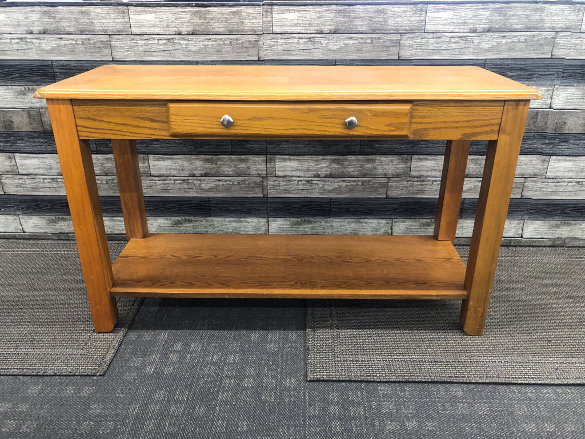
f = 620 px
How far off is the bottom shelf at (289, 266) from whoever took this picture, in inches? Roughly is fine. 71 inches
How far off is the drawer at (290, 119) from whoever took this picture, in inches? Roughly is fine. 58 inches
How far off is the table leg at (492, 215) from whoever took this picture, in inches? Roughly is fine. 62 inches
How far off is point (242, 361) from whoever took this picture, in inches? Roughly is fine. 64 inches
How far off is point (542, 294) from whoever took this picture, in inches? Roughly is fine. 75 inches
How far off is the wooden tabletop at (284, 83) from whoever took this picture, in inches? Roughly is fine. 60 inches
